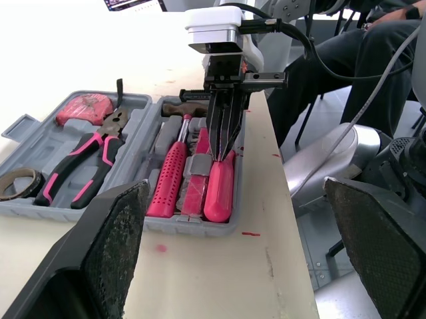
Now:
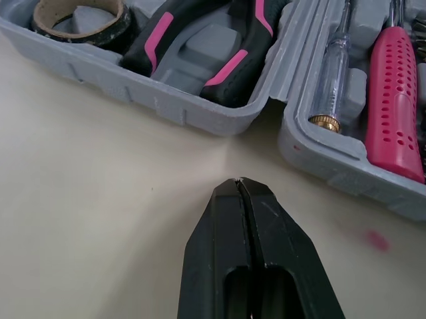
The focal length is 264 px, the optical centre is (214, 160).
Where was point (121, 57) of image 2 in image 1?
[34, 199]
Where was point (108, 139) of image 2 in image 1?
[34, 237]
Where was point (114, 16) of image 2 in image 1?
[32, 179]
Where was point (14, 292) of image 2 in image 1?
out of view
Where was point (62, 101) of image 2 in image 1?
[11, 225]
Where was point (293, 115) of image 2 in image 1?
hidden
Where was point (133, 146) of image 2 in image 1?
[47, 237]
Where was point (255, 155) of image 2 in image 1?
hidden
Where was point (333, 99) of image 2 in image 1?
hidden
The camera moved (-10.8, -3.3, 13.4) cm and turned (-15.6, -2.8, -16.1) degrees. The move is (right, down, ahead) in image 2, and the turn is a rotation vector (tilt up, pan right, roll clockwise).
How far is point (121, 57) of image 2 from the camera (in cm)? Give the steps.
Same point in image 1: (34, 199)
Lens distortion: small
Corrected for the turn = (34, 199) rotated by (15.6, 2.8, 16.1) degrees = (55, 78)
Shift in x = 55 - 121 = -66 px
Pixels from centre = 55 - 214 = -159 px
Depth = (focal length × move right - pixels from centre × move ahead) / shift = (264 × (-10.8) - (-159) × 13.4) / (-66) = (-2851.2 - (-2130.6)) / (-66) = -720.6 / (-66) = 10.9 cm
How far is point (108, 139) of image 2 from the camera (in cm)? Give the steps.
Same point in image 1: (34, 237)
Lens distortion: small
Corrected for the turn = (34, 237) rotated by (15.6, 2.8, 16.1) degrees = (51, 115)
Shift in x = 51 - 108 = -57 px
Pixels from centre = 51 - 214 = -163 px
Depth = (focal length × move right - pixels from centre × move ahead) / shift = (264 × (-10.8) - (-163) × 13.4) / (-57) = (-2851.2 - (-2184.2)) / (-57) = -667 / (-57) = 11.7 cm
